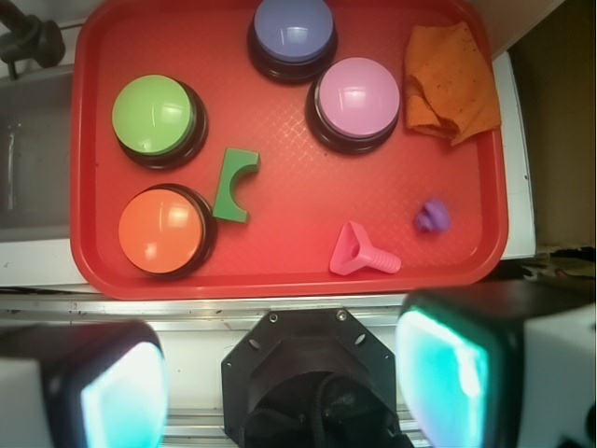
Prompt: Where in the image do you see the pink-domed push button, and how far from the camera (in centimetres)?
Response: column 354, row 102, 26.3 cm

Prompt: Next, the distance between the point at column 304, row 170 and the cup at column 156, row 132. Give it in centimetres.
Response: I don't see the cup anywhere in the frame.

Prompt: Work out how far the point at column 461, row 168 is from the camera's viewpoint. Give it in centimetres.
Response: 29.6 cm

